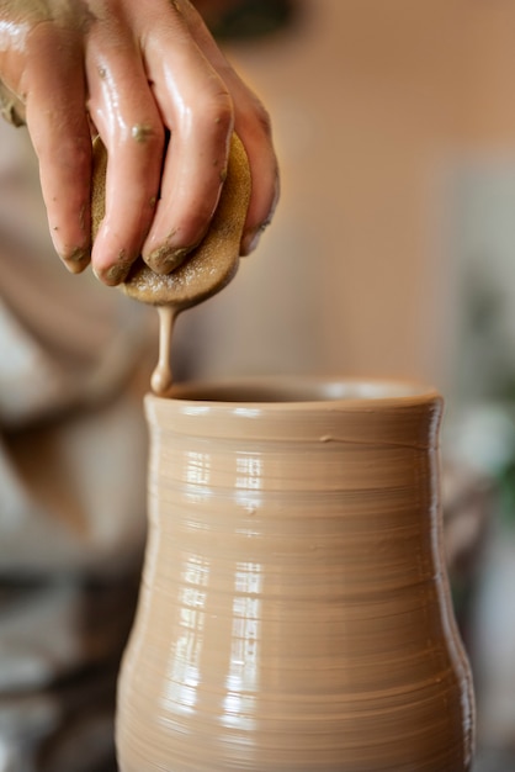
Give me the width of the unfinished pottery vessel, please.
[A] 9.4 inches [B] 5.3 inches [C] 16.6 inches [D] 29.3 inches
B
